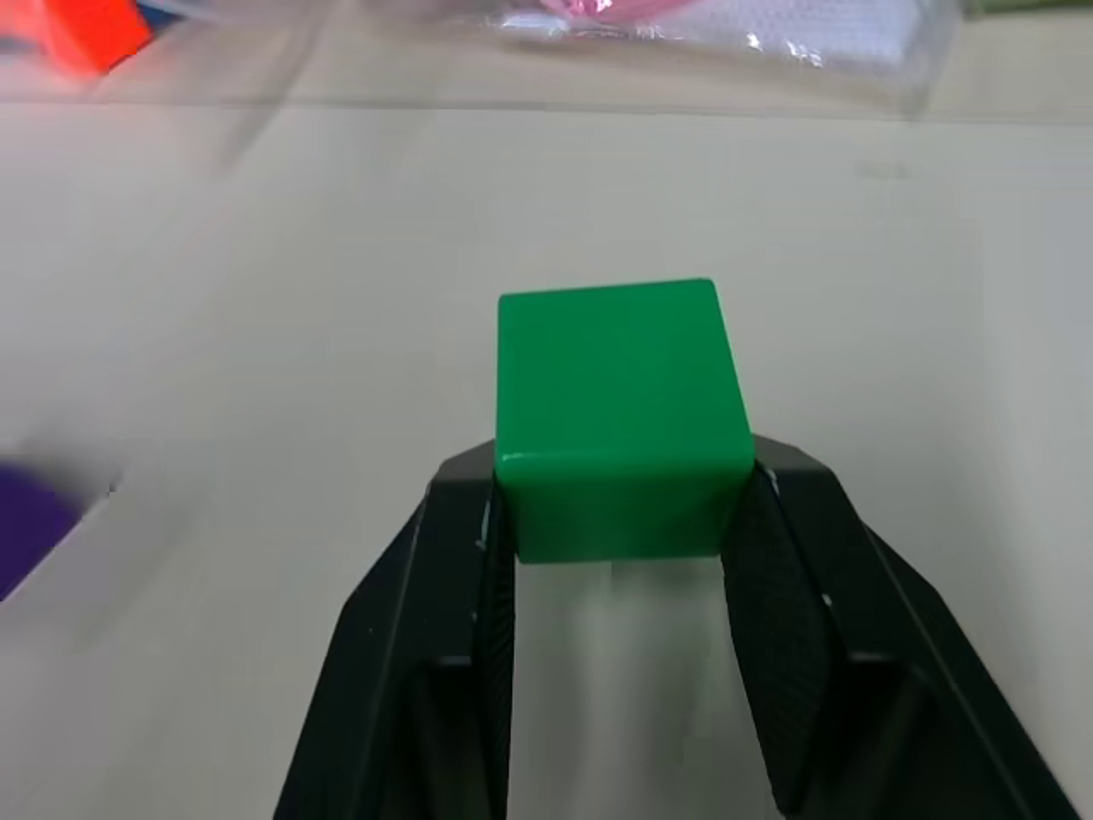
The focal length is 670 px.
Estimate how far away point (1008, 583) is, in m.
0.100
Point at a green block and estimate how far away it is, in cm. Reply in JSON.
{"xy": [624, 436], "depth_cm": 7.7}
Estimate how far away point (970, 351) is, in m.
0.127
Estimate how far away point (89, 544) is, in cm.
12.8
